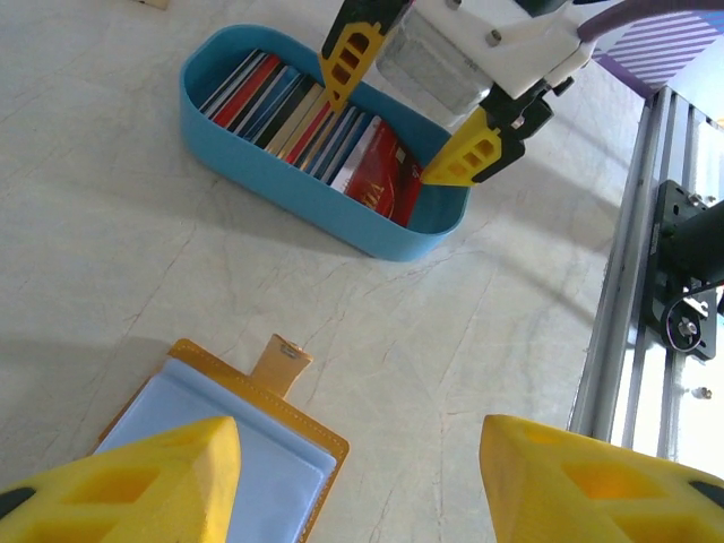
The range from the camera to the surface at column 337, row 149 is 0.289 m.
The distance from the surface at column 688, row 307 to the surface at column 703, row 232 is 0.066 m.
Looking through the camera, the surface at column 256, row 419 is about 0.213 m away.
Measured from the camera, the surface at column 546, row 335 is 0.322 m away.
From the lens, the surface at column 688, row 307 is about 0.383 m away.
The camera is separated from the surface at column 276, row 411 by 0.227 m.
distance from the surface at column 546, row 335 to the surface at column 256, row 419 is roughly 0.218 m
